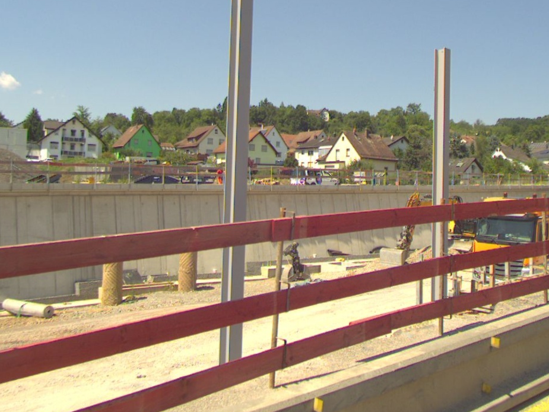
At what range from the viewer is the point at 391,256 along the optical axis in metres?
33.6

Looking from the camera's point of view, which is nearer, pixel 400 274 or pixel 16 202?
pixel 16 202

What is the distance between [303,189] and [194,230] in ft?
29.6

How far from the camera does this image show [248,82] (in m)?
7.84

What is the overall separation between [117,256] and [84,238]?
3145 millimetres

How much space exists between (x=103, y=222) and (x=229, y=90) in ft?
77.2

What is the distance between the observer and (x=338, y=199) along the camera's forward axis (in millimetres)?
41192

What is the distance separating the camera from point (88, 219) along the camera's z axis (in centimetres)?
2936

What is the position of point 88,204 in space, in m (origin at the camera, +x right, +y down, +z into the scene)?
(-9.33, -0.09, 29.50)

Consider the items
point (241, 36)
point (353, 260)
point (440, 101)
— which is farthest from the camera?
point (353, 260)

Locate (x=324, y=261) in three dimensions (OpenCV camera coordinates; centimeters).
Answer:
(309, 328, 3691)

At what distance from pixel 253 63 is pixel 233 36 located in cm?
45

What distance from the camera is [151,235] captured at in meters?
31.6

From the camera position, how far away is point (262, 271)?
114 ft

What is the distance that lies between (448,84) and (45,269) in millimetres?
22013

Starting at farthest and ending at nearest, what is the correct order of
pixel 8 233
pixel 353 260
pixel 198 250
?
pixel 353 260, pixel 198 250, pixel 8 233

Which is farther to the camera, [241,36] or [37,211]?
[37,211]

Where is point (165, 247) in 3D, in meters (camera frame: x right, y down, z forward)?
(-5.87, 2.12, 32.01)

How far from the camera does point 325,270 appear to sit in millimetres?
35100

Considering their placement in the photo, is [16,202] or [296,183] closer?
[16,202]

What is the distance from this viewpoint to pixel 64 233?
28.4 meters

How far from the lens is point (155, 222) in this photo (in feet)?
105

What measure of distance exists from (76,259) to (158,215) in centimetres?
512
